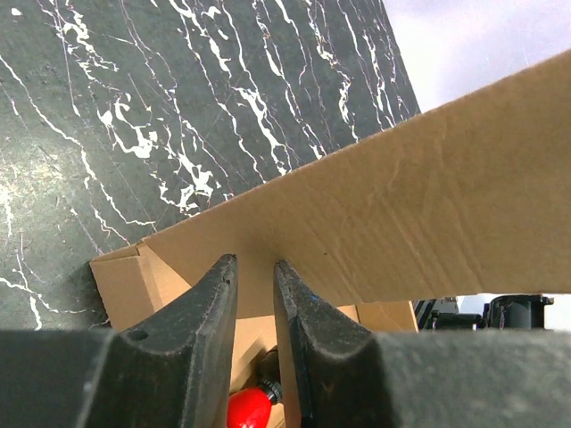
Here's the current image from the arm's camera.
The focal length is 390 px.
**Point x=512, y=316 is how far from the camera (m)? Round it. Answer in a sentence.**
The camera sees point x=512, y=316 at a depth of 0.48 m.

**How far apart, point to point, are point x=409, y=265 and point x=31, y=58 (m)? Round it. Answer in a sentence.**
The distance from point x=409, y=265 to point x=31, y=58 is 0.23 m.

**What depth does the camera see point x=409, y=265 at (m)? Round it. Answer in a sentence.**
In camera coordinates, point x=409, y=265 has a depth of 0.12 m.

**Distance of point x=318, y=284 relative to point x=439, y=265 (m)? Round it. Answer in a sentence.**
The distance separating point x=439, y=265 and point x=318, y=284 is roughly 0.04 m.

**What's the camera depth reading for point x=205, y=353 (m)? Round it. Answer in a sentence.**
The camera's distance to point x=205, y=353 comes out to 0.07 m.

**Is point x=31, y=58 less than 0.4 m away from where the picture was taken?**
yes

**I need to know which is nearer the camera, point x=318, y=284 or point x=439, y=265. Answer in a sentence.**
Between point x=318, y=284 and point x=439, y=265, the lens is nearest to point x=439, y=265.

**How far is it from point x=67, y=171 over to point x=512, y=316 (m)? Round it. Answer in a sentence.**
The distance of point x=67, y=171 from point x=512, y=316 is about 0.50 m.

